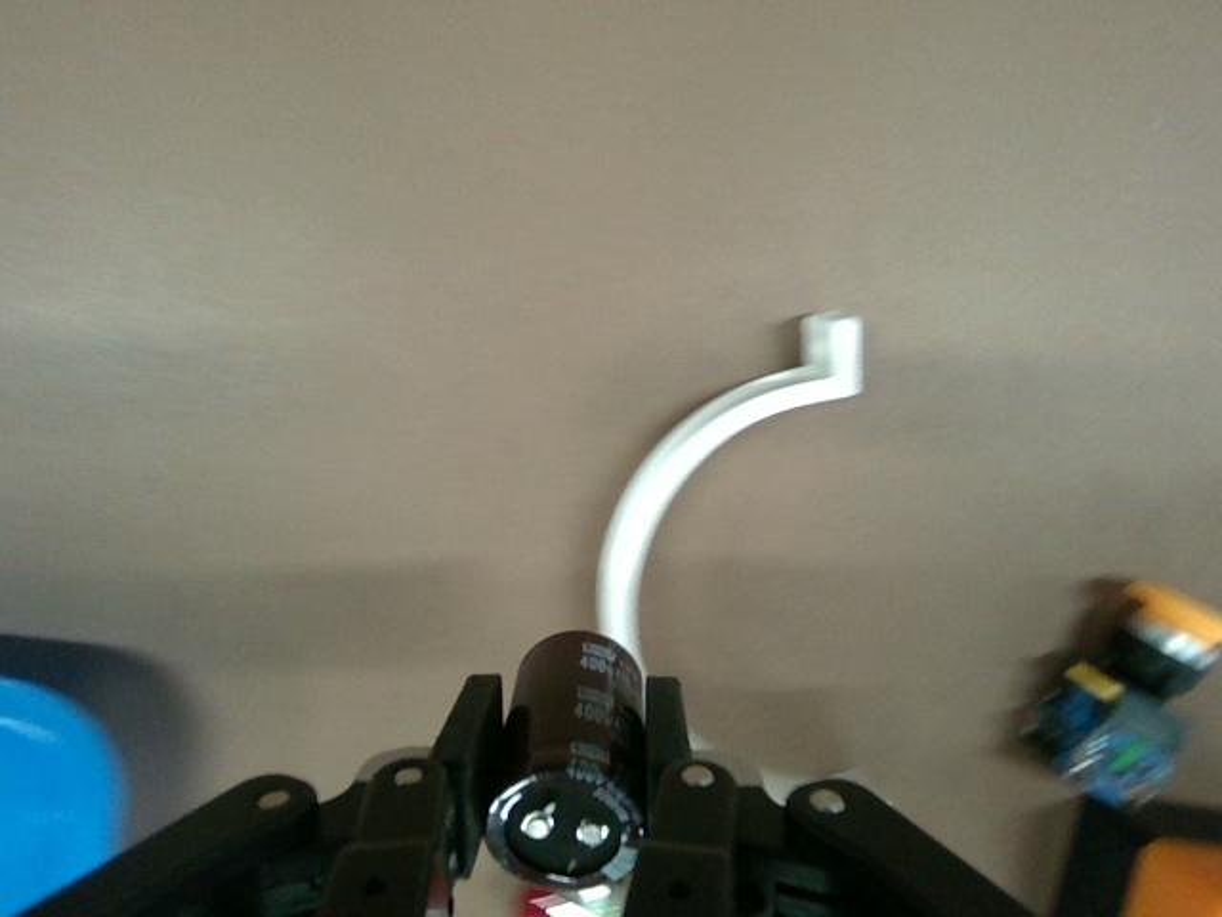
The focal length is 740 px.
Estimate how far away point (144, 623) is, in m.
0.251
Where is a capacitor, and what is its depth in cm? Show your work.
Location: (566, 820)
Endpoints: (507, 747), (644, 773)
Span in the image = sqrt((644 - 507)^2 + (773 - 747)^2) = 139 px
Physical span: about 2.5 cm
Depth = focal length * physical span / span in the image = 740 * 2.5 / 139 = 13.3 cm
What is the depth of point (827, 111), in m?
0.249
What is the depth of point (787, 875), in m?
0.106
